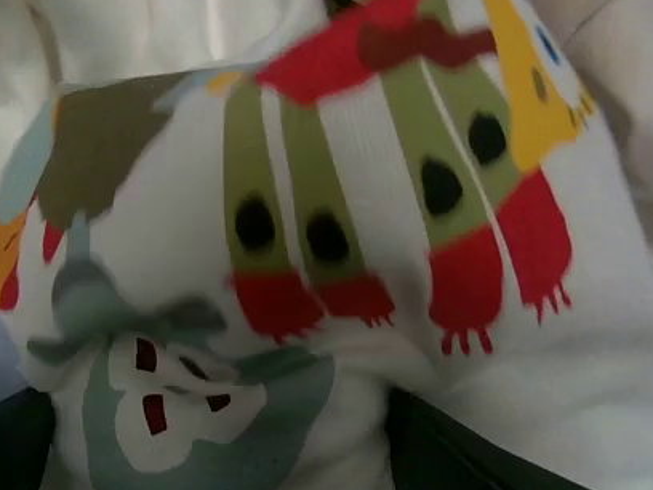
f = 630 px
1. Is the separation between the cloth at (237, 252) and the tool tip below 7 cm?
[A] Yes [B] No
A
